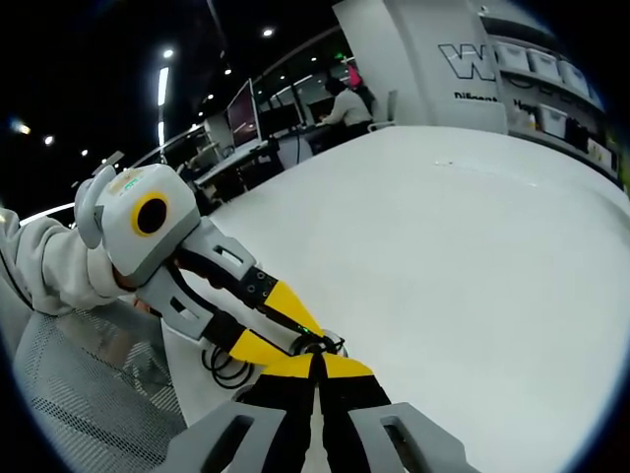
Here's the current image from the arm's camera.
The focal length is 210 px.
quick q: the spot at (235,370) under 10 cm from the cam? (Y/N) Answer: N
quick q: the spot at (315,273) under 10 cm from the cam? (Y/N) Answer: N
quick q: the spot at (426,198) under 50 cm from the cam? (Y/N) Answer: Y
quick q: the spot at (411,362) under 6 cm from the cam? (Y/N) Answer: N
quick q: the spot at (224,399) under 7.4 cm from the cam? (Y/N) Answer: N
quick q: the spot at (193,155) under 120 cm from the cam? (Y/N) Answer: N
